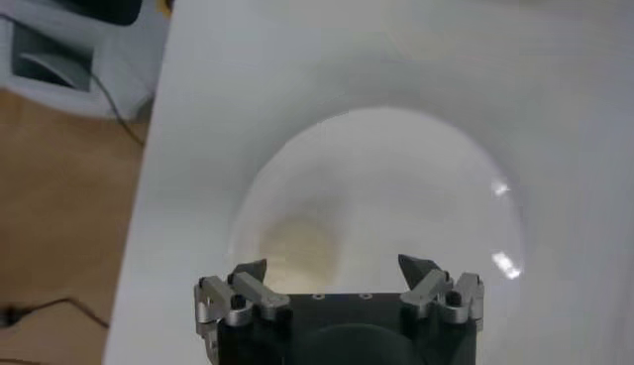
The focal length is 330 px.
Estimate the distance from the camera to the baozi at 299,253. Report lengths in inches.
12.7 inches or so.
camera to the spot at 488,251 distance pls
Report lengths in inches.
Maybe 14.3 inches.
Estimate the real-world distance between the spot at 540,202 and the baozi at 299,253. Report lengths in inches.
The distance is about 11.4 inches.
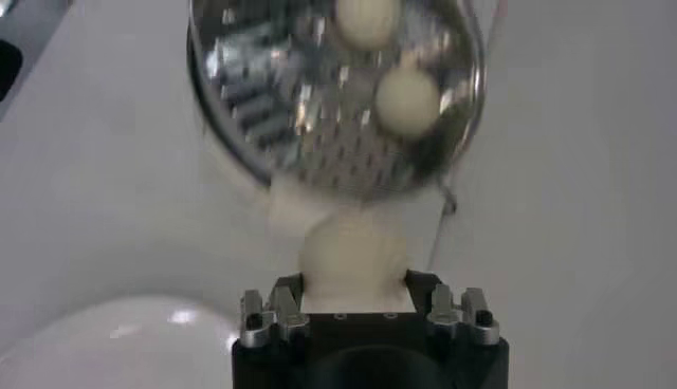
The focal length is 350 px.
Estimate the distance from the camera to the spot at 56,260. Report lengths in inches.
15.2 inches or so.
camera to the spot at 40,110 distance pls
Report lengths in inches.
Maybe 15.5 inches.
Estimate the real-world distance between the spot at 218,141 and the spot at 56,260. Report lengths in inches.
The distance is about 9.7 inches.
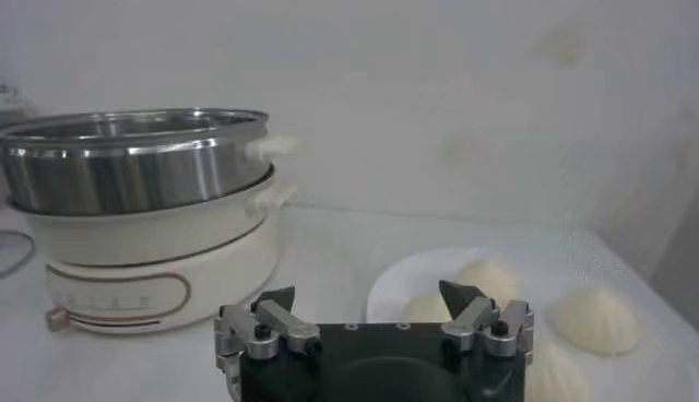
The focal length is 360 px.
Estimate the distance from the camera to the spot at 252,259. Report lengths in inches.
16.0 inches or so.
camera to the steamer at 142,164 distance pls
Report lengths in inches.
Maybe 11.6 inches.
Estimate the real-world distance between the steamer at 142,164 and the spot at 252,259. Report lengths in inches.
The distance is about 6.2 inches.
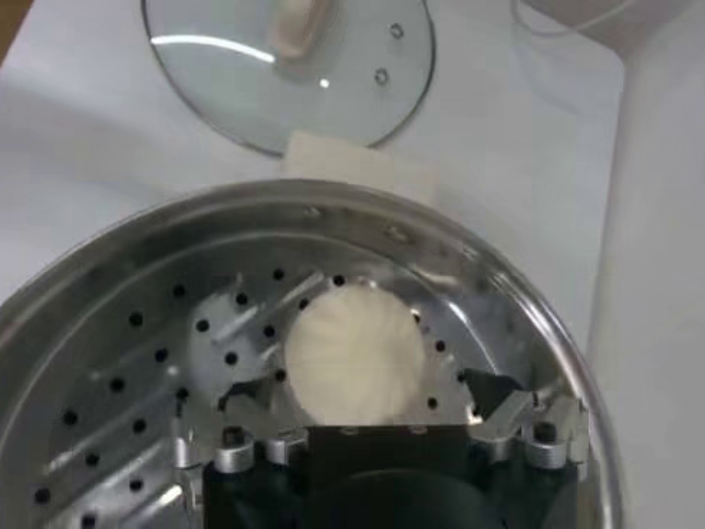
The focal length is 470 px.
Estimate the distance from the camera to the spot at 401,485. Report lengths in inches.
5.2 inches or so.
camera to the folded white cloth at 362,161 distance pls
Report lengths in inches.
Maybe 9.3 inches.
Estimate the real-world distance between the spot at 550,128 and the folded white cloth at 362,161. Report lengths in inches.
The distance is about 15.2 inches.
